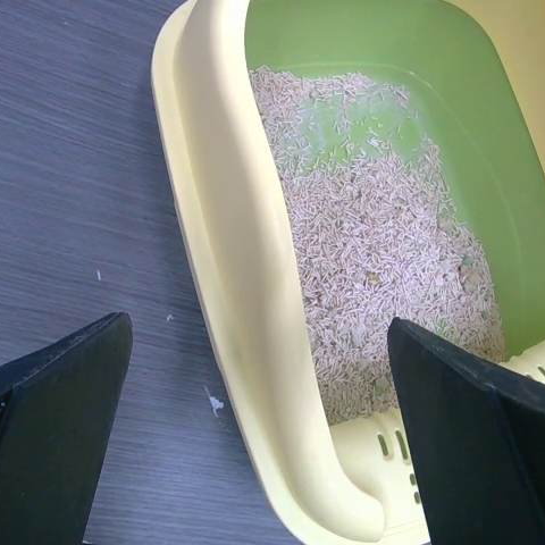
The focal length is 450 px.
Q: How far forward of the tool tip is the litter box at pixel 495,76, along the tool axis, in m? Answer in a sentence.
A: Moving straight along its axis, the tool tip reaches the level of the litter box at pixel 495,76 after 0.273 meters.
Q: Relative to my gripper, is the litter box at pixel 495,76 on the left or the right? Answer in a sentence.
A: The litter box at pixel 495,76 lies to the gripper's right.
